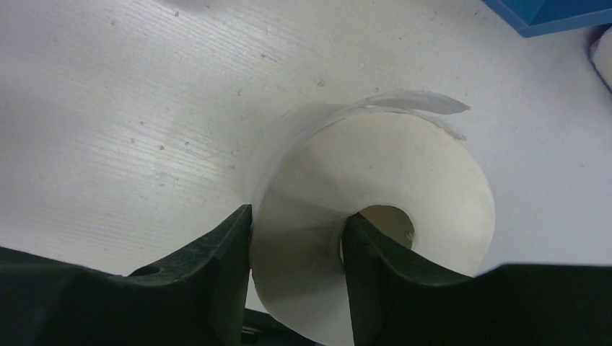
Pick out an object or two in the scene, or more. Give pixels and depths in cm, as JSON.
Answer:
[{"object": "plain white roll", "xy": [376, 166], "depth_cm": 12.3}]

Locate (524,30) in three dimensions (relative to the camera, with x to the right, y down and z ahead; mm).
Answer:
(170, -109, 238)

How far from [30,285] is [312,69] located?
0.21 m

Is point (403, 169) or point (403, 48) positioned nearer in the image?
point (403, 169)

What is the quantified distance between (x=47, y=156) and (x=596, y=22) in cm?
36.7

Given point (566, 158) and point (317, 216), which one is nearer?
point (317, 216)

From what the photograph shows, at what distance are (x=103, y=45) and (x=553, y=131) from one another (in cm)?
36.1

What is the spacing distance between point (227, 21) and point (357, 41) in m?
0.09

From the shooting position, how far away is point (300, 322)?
0.446 feet

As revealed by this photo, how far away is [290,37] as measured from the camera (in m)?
0.22

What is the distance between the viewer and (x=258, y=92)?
8.76 inches

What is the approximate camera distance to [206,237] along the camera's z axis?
101mm

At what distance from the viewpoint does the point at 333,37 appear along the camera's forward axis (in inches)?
8.72

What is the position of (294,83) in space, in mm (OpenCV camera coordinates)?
(-6, -64, 225)

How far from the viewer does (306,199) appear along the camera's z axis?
0.12 meters

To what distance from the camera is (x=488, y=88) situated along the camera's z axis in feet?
0.83

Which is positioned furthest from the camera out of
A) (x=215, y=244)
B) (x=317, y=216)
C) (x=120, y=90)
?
(x=120, y=90)

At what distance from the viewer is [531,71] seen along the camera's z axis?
255 mm
